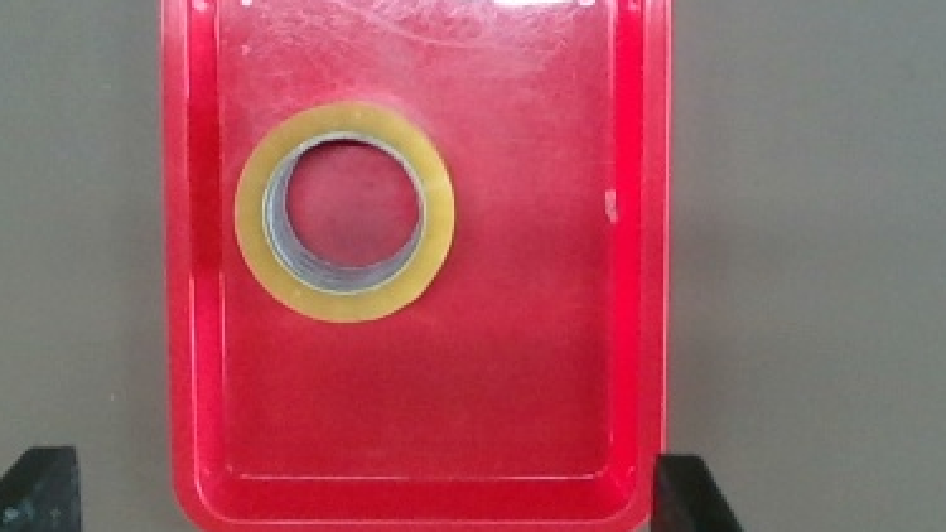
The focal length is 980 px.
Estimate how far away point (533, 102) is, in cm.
54.1
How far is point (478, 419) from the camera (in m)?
0.553
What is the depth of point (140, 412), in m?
0.555
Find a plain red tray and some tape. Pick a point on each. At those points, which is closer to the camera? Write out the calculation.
Plain red tray: at (488, 414), depth ≈ 55.3 cm
Tape: at (329, 293), depth ≈ 49.7 cm
Depths: 49.7 < 55.3
Closer: tape
